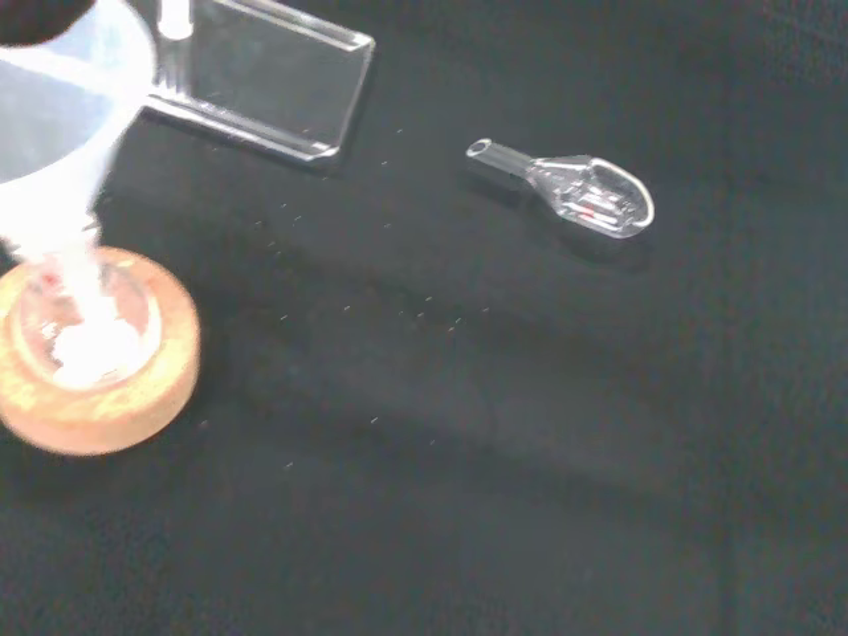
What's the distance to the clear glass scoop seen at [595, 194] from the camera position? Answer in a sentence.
From the viewpoint of this photo, the clear glass scoop seen at [595, 194] is 45.1 centimeters away.

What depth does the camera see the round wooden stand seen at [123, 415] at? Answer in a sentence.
The estimated depth of the round wooden stand seen at [123, 415] from the camera is 29.8 centimeters.

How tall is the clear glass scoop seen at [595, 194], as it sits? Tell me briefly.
The clear glass scoop seen at [595, 194] stands 2.1 centimeters high.

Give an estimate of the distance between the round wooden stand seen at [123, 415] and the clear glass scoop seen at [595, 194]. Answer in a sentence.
Taking depth into account, the round wooden stand seen at [123, 415] and the clear glass scoop seen at [595, 194] are 27.6 centimeters apart.

